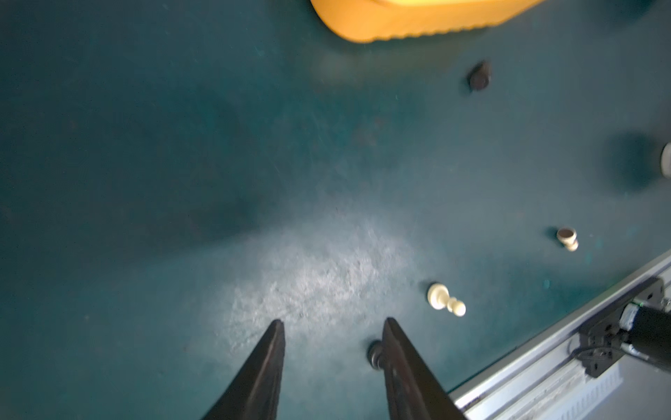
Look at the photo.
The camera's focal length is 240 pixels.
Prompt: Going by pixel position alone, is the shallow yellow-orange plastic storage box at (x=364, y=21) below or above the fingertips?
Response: above

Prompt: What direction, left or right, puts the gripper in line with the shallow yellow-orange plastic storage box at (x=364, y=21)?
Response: right

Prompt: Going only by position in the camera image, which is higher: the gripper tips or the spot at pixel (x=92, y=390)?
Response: the gripper tips

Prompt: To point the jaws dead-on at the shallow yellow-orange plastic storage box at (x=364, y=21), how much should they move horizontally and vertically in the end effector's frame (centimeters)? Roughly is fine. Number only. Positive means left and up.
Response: [-2, 12]

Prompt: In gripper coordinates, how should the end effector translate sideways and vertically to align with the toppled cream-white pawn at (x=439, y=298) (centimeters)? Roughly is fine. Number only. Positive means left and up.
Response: [-10, -8]

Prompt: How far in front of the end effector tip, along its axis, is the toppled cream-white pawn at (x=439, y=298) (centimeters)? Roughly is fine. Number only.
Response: 9

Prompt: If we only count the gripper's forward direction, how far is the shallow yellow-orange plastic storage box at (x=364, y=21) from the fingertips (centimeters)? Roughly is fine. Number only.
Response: 13

